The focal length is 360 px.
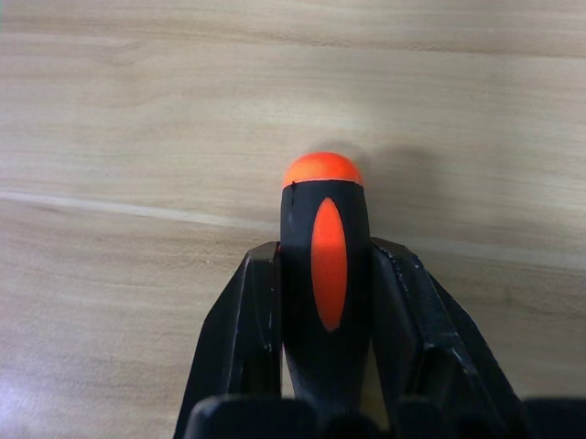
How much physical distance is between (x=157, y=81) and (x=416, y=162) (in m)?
0.104

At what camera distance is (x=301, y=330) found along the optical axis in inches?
3.38

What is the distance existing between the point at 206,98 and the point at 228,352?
103 mm

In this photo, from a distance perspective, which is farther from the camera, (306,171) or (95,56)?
(95,56)

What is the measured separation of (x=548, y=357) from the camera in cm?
10.2

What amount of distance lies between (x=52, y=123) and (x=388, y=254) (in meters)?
0.142

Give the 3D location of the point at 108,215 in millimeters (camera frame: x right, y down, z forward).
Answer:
(-66, -2, 128)

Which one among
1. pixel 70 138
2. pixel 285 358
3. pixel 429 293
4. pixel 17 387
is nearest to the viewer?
pixel 429 293

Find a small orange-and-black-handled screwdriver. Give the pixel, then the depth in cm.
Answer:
(325, 237), 8.7 cm

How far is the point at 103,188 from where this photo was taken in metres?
0.132

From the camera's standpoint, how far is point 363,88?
0.130 metres

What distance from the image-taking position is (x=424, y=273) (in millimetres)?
76

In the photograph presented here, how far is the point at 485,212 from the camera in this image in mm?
114

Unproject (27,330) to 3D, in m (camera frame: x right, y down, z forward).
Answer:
(-0.090, 0.037, 0.120)

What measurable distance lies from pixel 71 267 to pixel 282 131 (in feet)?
0.289

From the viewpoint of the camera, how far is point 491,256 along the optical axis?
11.0cm

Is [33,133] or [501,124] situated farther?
[33,133]

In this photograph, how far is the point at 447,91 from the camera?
12.6 centimetres
